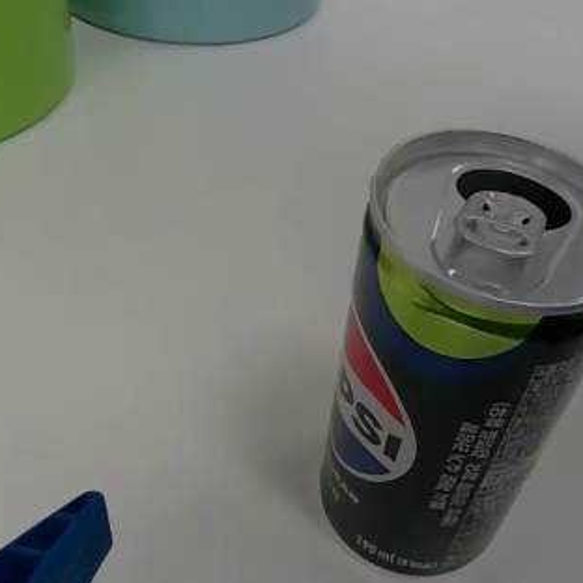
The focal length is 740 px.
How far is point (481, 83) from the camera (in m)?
0.387
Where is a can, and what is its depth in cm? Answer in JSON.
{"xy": [475, 298], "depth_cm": 12.2}
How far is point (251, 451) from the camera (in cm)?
21.0
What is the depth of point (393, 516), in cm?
17.1
